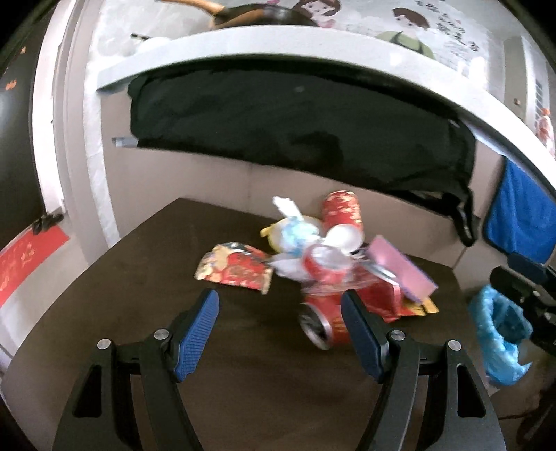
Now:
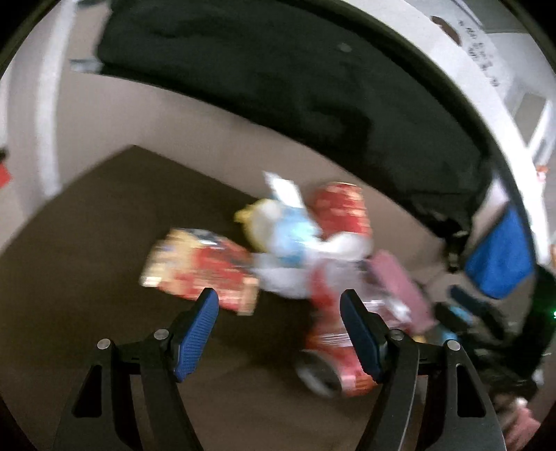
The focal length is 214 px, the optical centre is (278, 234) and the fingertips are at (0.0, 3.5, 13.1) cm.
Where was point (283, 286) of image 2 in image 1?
[289, 271]
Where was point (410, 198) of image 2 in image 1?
[401, 187]
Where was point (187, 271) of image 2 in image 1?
[224, 267]
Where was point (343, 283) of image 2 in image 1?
[334, 263]
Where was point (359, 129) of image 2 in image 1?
[332, 146]
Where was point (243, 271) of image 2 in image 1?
[262, 264]
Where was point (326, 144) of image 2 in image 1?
[314, 165]
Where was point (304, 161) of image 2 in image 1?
[306, 183]
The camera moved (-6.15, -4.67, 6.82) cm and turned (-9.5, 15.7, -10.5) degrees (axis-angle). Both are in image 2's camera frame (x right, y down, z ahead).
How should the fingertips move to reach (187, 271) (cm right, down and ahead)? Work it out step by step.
In image 1: (224, 267)
Lens distortion: small
Corrected for the turn = (224, 267) rotated by (9.5, -15.7, 10.5) degrees = (154, 216)
Shift in y = 216 - 271 = -55 px
Pixels from centre = 216 - 234 = -18 px
Depth = (focal length * move down - pixels from centre * move ahead) / shift = (214 * (-4.67) - (-18) * 6.82) / (-55) = (-999.38 - (-122.76)) / (-55) = -876.62 / (-55) = 15.9 cm
Right of the camera: about -7.4 cm
Down from the camera: about 3.0 cm
Offset = (right, down, depth) - fingertips = (-7.4, 3.0, 15.9) - (0.0, 3.5, 13.1) = (-7.4, -0.5, 2.8) cm
Between the fingers? no
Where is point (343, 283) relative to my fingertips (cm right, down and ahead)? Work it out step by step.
In image 1: (334, 263)
Lens distortion: small
Corrected for the turn = (334, 263) rotated by (9.5, -15.7, 10.5) degrees = (271, 231)
Shift in x = 271 - 343 = -72 px
Pixels from centre = 271 - 278 = -7 px
Depth = (focal length * move right - pixels from centre * move ahead) / shift = (214 * (-6.15) - (-7) * 6.82) / (-72) = (-1316.1 - (-47.74)) / (-72) = -1268.36 / (-72) = 17.6 cm
Right of the camera: about 5.6 cm
Down from the camera: about 4.3 cm
Offset = (right, down, depth) - fingertips = (5.6, 4.3, 17.6) - (0.0, 3.5, 13.1) = (5.6, 0.8, 4.5) cm
Between the fingers? no
